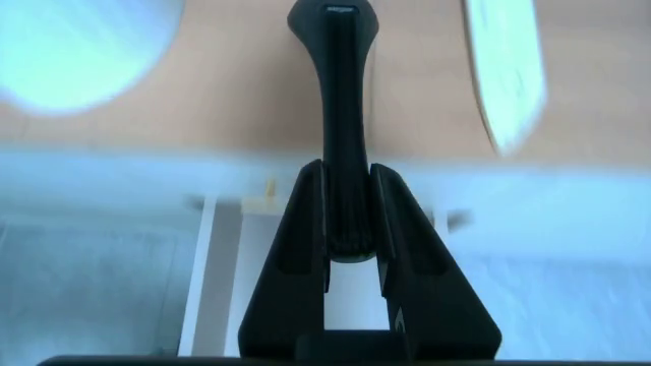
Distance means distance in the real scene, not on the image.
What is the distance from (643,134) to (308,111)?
0.267 metres

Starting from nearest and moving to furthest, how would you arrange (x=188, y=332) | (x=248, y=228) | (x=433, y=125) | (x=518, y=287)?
(x=433, y=125)
(x=188, y=332)
(x=248, y=228)
(x=518, y=287)

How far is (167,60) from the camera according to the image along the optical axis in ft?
0.918

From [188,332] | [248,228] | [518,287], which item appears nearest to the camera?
[188,332]

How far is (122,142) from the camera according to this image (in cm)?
28.0

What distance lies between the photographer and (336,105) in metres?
0.149

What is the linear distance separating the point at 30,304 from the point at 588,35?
4.827 ft

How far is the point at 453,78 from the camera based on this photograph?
0.879 feet

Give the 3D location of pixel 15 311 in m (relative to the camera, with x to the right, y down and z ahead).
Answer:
(-0.963, 0.407, 1.032)

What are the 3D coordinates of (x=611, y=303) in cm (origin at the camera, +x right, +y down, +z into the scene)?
(81.9, 34.5, 93.0)

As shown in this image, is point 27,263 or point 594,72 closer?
point 594,72

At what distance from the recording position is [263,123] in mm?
262

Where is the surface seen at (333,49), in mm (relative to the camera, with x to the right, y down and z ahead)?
(5, -65, 161)

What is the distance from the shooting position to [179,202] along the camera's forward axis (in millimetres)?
496

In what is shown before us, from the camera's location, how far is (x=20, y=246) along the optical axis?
1099 mm

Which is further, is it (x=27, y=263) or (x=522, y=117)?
(x=27, y=263)

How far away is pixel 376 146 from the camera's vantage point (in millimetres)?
262

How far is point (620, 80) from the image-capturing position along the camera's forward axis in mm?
265

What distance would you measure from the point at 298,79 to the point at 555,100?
20.6 centimetres

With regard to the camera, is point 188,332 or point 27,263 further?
point 27,263

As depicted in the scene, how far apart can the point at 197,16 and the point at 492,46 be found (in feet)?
0.832

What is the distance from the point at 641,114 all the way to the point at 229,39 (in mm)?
340
